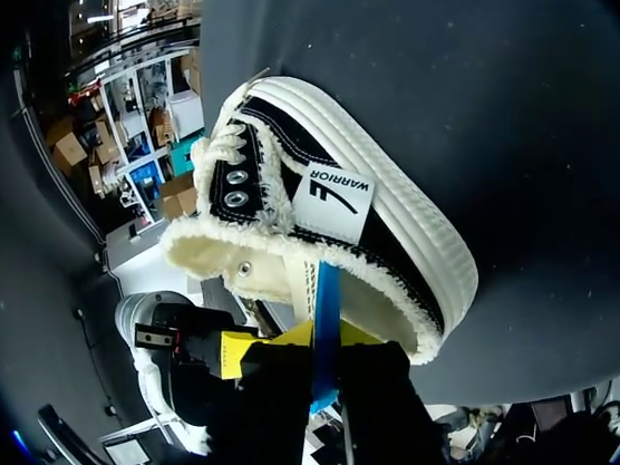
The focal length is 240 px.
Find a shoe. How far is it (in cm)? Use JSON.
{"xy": [289, 170], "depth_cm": 12.0}
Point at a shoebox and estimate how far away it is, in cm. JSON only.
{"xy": [177, 192], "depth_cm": 165.7}
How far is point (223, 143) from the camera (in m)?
0.133
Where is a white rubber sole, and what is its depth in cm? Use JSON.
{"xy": [418, 224], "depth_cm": 10.1}
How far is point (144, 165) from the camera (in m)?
1.890
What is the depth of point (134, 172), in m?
1.846
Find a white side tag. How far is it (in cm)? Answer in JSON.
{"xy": [333, 197], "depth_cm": 10.5}
